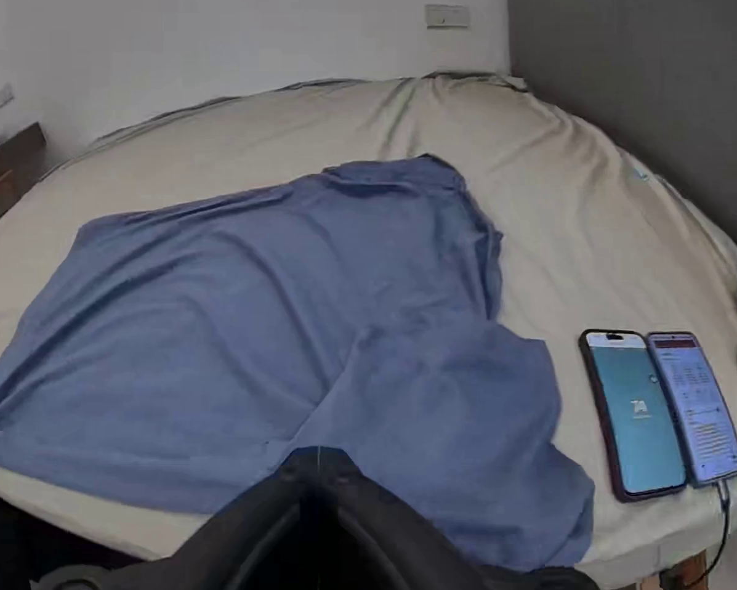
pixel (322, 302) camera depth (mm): 356
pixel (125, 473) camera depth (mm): 219
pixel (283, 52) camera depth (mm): 1157
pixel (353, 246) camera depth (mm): 421
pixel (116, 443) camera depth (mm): 236
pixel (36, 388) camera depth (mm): 269
